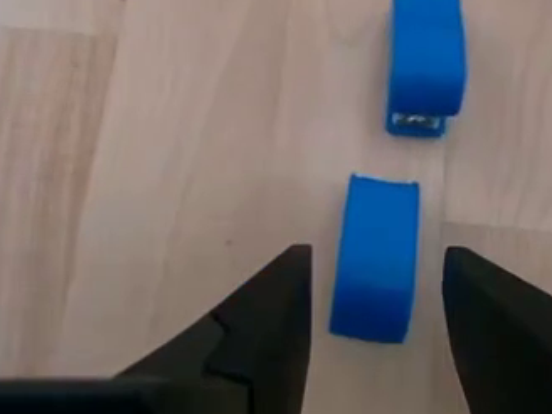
**What's the left-right, up-down, front-back correction to get the jaws on the blue stapler near 426,81, in centimeters? Leave out the unit. Use signs: + is left and down and forward.**
-1.1, -3.2, +3.1

